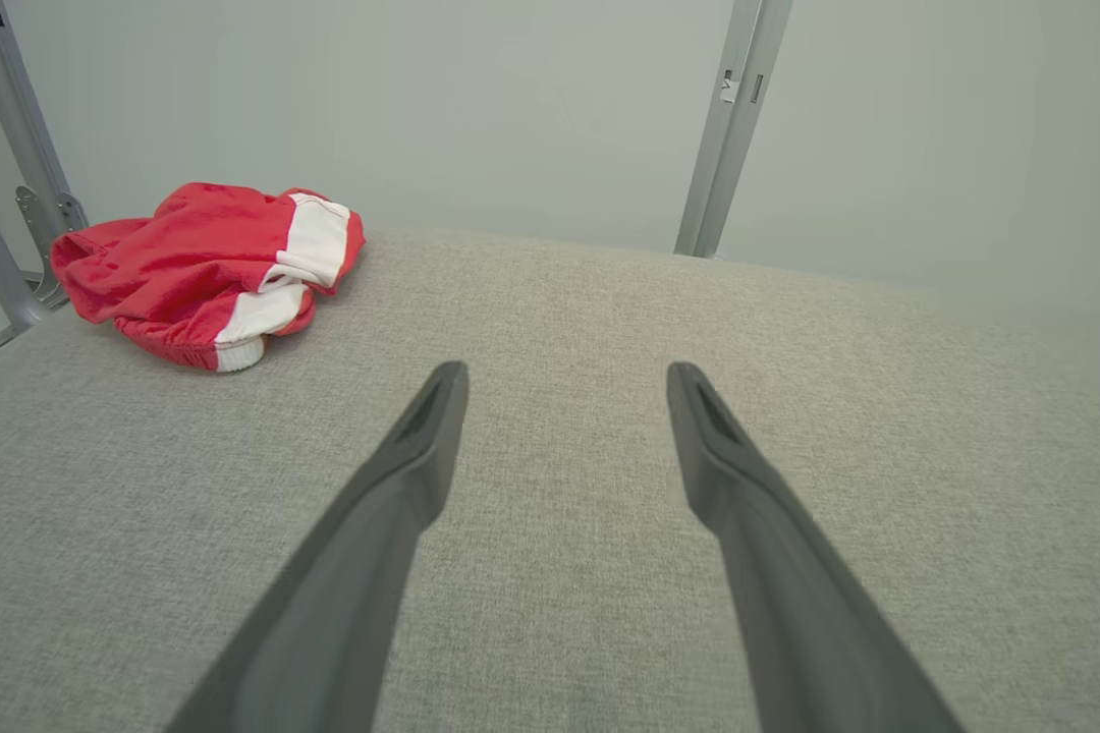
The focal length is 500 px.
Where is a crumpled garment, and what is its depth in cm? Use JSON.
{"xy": [206, 265], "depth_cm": 26.0}
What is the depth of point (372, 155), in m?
0.722
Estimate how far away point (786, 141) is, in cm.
69.6
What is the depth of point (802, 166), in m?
0.714
